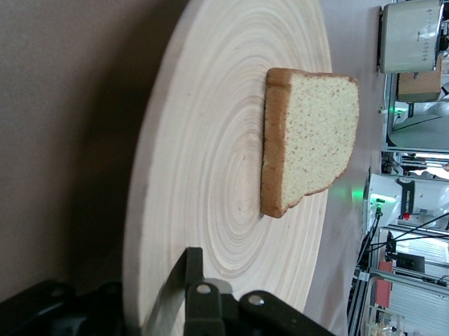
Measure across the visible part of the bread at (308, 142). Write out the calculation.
Actual span ≈ 10.3 cm
Endpoints: (306, 195), (313, 73)
Span in the image = √((313 − 306)² + (195 − 73)²) = 122 px
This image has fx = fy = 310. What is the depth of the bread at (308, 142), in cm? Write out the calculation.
Distance from the camera = focal length × actual span / span in the image = 310 × 10.3 / 122 = 26.2 cm
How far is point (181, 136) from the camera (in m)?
0.14
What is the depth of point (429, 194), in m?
1.06
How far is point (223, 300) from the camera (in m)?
0.12
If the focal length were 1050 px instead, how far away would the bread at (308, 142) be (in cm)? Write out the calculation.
Distance from the camera = focal length × actual span / span in the image = 1050 × 10.3 / 122 = 88.6 cm
